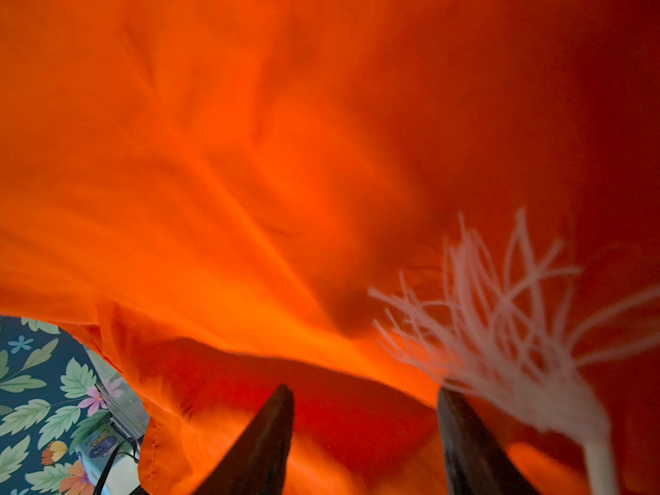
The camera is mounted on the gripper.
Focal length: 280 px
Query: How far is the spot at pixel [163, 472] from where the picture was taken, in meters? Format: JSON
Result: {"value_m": 0.389}
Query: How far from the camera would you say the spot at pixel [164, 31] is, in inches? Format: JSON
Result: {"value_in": 3.5}
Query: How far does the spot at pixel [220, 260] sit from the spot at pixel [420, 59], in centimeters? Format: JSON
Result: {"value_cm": 10.3}
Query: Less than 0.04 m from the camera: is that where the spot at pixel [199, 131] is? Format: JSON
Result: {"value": false}
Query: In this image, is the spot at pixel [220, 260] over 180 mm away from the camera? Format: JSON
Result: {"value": false}
